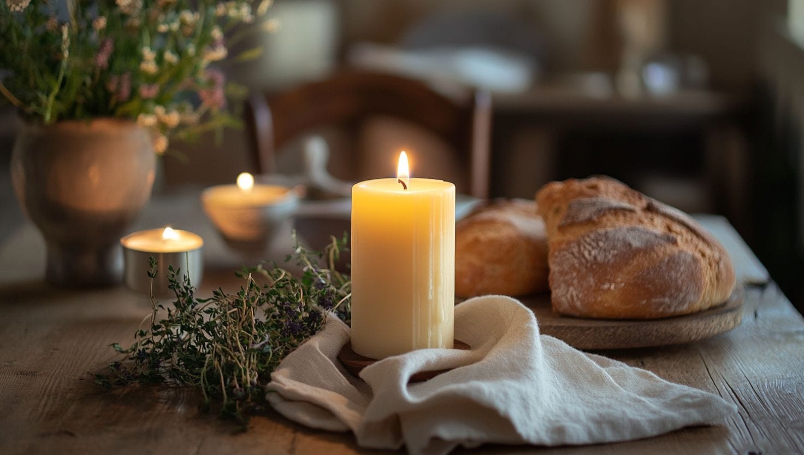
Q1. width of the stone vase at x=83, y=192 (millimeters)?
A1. 151 millimetres

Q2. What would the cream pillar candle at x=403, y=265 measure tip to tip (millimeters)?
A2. 145 millimetres

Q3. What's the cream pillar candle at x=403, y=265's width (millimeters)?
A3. 74 millimetres

